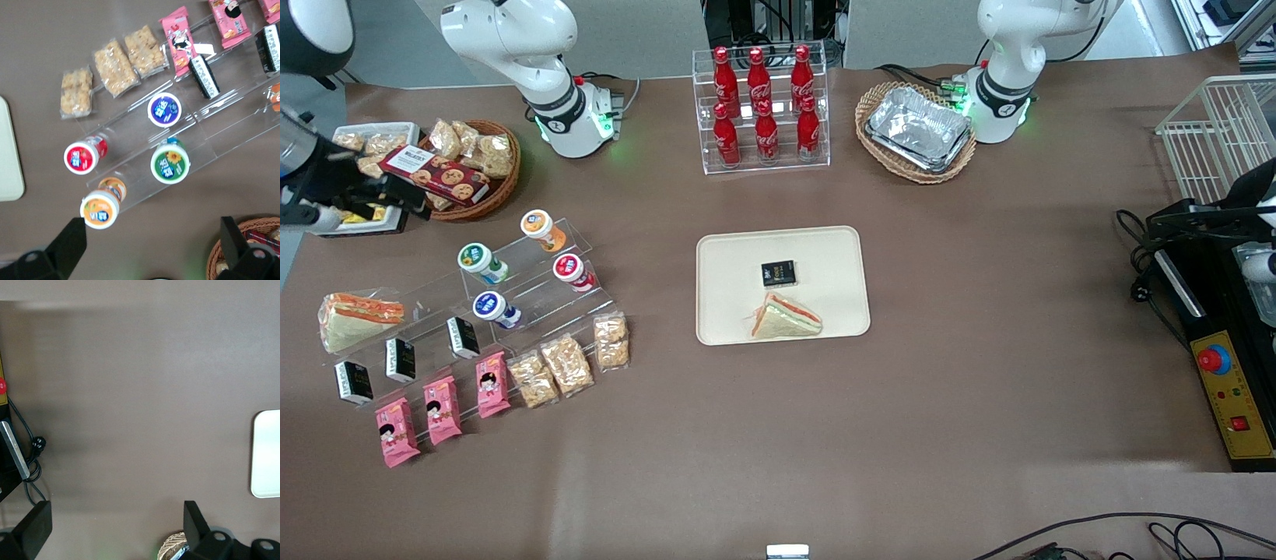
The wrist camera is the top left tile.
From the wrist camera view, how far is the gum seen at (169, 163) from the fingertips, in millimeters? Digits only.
168
